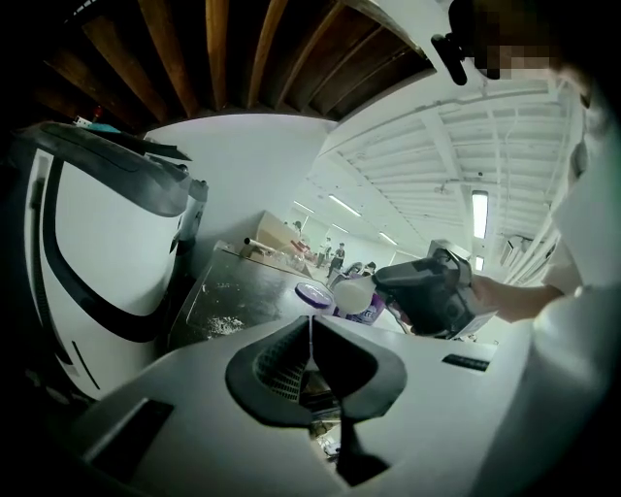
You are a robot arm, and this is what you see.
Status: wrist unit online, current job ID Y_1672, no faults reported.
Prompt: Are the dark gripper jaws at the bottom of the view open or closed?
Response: The tips of the jaws are together, so the gripper looks closed.

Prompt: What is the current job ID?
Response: The current job ID is Y_1672.

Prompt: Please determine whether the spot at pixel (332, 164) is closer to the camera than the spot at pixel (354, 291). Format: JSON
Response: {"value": false}

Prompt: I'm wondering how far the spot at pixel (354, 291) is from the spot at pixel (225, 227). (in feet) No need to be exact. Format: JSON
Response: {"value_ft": 5}

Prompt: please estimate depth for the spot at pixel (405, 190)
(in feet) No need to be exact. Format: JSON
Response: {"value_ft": 8}

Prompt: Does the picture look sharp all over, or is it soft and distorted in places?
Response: It is somewhat soft, with strong fisheye distortion and dark corners.

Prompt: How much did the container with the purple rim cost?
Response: Can't tell from the photo.

